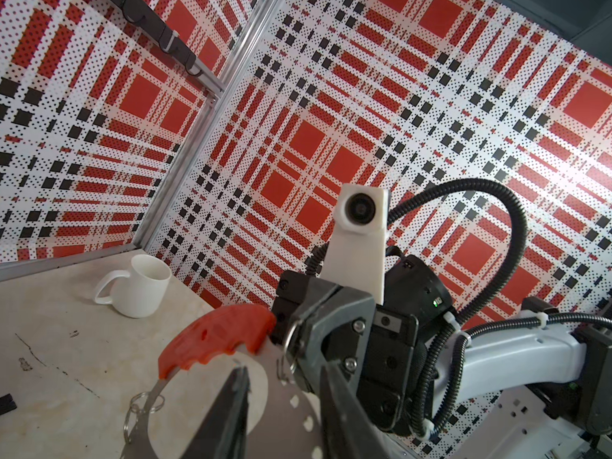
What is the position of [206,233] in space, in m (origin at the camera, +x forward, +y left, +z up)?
(0.752, 0.282, -0.011)

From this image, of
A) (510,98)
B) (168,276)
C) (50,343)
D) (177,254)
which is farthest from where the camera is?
(177,254)

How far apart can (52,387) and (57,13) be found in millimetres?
453

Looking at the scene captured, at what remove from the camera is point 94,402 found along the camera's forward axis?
1.155 feet

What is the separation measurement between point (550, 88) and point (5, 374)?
3.477ft

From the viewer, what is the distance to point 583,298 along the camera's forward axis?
67.0 centimetres

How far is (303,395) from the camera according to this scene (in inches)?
4.09

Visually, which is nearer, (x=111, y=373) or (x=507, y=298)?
(x=111, y=373)

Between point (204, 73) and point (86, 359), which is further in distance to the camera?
point (204, 73)

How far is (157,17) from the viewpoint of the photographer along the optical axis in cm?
39.7

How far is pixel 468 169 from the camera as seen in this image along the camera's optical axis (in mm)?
667

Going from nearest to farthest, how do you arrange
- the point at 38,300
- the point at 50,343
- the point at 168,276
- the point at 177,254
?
the point at 50,343 < the point at 38,300 < the point at 168,276 < the point at 177,254

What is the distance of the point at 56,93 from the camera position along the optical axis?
0.378 metres

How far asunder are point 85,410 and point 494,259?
32.07 inches

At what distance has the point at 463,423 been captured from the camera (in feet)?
2.373

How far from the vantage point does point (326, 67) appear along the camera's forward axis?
680 mm

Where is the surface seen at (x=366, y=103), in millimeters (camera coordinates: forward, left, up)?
(678, -145, 287)

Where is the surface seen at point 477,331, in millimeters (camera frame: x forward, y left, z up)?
(349, -203, -114)

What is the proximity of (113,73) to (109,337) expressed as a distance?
16.50 inches

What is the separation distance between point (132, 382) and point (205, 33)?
62.9cm

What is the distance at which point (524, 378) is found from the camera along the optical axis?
323mm

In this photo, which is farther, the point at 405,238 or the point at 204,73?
the point at 405,238

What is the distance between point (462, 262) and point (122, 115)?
798 millimetres
